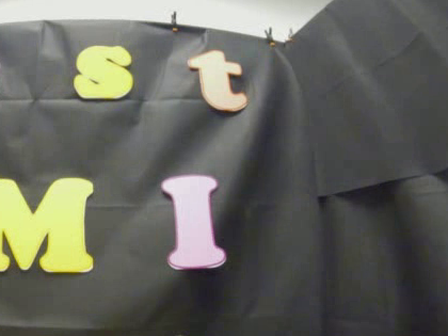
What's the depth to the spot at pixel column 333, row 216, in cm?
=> 105.7 centimetres
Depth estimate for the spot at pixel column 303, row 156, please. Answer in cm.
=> 117.9 centimetres
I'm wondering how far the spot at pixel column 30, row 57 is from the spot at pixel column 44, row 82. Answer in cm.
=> 14.5 centimetres
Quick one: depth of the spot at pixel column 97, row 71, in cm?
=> 106.9 centimetres
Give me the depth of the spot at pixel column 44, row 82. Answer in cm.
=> 99.1 centimetres
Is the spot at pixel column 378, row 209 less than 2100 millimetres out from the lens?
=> yes
